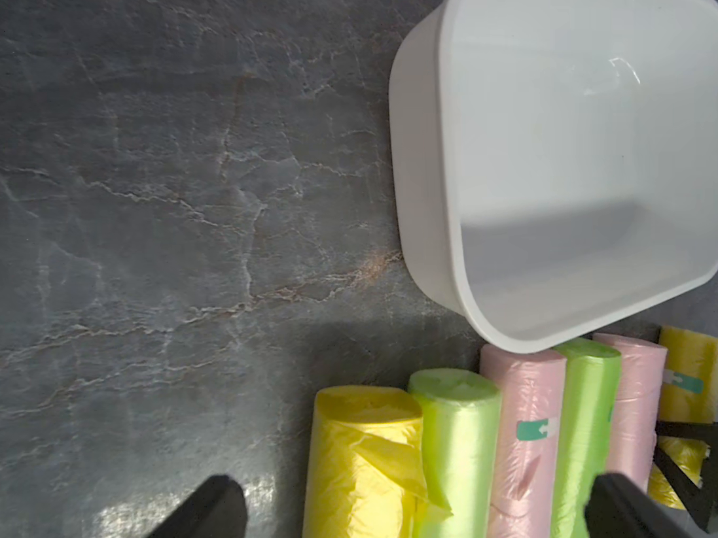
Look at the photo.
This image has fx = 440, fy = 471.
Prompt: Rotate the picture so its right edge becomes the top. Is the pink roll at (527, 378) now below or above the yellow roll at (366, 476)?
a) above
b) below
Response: a

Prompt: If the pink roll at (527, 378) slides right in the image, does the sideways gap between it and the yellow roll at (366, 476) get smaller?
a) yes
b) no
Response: b

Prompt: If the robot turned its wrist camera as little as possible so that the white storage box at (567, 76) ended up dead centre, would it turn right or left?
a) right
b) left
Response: a

